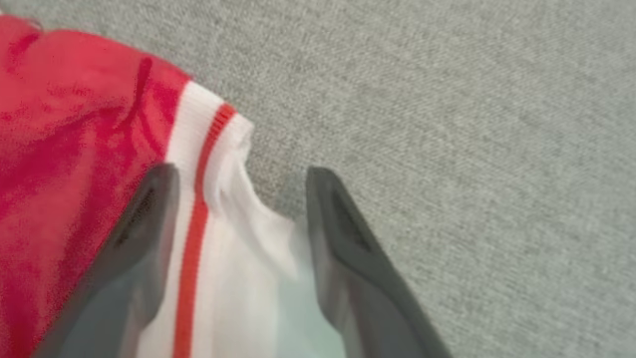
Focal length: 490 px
Query: distance from camera to pixel [389, 48], in cm?
Result: 12.9 centimeters
Query: Give me the depth of pixel [285, 79]. I need it in cm.
Result: 11.5 centimeters
Query: Please tell me the depth of pixel [83, 129] as seen from the camera. I need it in cm.
Result: 9.2 centimeters
Query: How far away from the viewer does pixel [220, 299] sit, in cm?
Result: 10.3 centimeters
Query: Let me know whether pixel [568, 339] is farther from the camera than 6 centimeters.
Result: yes
Query: How far are pixel [285, 79] and the short sleeve at pixel [232, 294] from each other, in cm?
Result: 5.1 centimeters
Query: What's the depth of the short sleeve at pixel [232, 294] in this frame, in cm?
Result: 10.4 centimeters
